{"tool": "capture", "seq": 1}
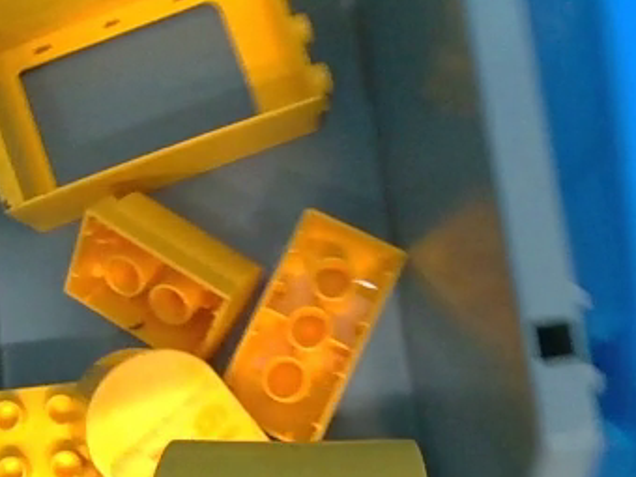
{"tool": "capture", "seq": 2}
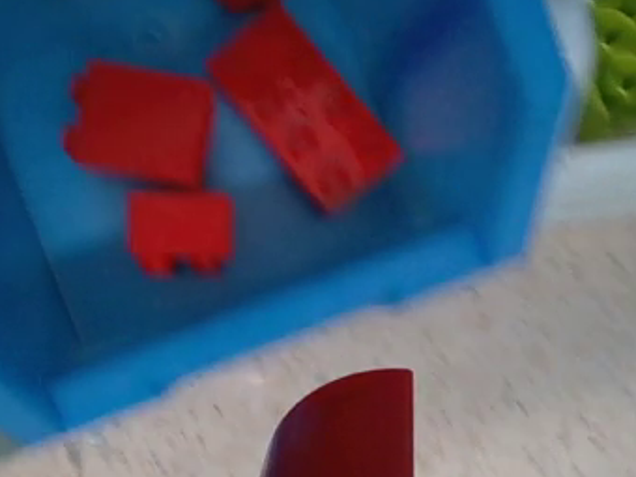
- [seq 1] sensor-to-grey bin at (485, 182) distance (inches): 5.1
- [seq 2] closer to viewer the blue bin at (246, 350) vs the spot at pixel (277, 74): blue bin at (246, 350)
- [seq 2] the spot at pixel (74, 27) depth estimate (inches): 10.0
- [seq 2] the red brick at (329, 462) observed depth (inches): 3.0
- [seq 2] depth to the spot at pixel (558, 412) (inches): 10.5
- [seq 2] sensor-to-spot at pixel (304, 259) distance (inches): 10.1
